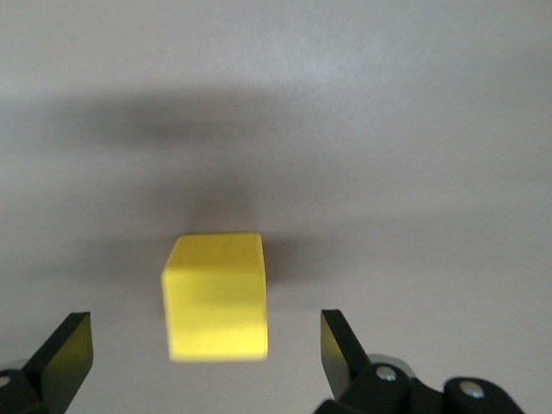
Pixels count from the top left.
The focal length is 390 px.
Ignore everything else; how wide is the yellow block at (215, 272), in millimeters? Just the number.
49
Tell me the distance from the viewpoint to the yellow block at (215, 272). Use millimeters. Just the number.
190
